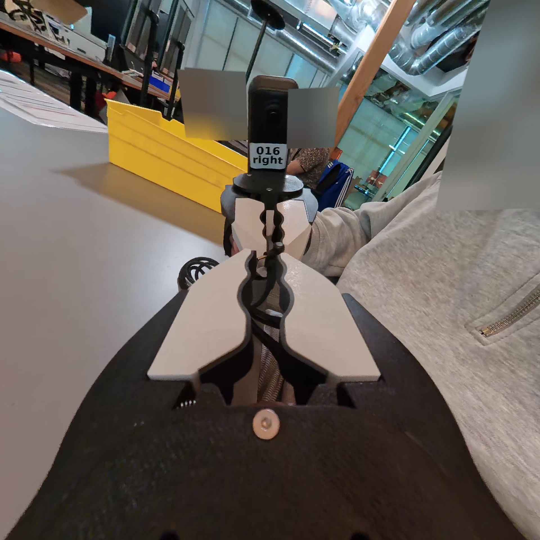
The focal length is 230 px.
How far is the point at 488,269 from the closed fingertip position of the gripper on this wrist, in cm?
20.5

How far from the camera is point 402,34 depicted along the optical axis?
286.0 cm

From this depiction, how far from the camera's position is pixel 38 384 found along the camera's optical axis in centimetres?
13.4

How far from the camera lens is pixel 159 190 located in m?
0.438

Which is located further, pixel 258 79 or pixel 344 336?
pixel 258 79

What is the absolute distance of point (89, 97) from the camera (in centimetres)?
248.7

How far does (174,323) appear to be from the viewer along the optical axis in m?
0.080

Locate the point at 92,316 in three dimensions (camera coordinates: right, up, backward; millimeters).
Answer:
(-142, -37, -181)

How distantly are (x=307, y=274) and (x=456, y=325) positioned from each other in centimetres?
18.1

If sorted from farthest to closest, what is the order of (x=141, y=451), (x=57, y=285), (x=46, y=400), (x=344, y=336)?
(x=57, y=285) > (x=46, y=400) > (x=344, y=336) > (x=141, y=451)

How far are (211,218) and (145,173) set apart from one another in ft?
0.511

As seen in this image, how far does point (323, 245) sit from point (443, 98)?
4129 millimetres

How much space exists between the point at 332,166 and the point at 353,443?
2.500 m

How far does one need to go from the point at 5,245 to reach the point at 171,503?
27.2 cm

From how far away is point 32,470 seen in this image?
108mm

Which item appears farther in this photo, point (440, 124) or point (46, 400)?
point (440, 124)

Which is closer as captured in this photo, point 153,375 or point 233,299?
point 153,375

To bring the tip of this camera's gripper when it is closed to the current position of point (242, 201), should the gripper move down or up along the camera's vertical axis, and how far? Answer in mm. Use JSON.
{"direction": "up", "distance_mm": 53}

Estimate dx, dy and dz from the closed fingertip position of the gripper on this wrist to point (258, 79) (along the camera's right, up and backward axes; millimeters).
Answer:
(-8, 149, -45)

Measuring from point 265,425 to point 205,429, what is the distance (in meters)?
0.014

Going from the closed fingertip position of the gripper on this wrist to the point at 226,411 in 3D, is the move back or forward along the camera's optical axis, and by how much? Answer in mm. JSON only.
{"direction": "back", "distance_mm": 92}

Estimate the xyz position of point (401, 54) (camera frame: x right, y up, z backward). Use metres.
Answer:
(1.724, 2.831, -2.971)

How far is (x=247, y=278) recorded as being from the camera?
0.334 ft

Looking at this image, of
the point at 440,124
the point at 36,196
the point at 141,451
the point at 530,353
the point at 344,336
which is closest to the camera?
the point at 141,451

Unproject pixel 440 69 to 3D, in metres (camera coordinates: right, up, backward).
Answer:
(2.449, 2.895, -3.264)

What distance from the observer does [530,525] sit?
0.397 ft

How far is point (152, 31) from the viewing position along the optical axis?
2.999 feet
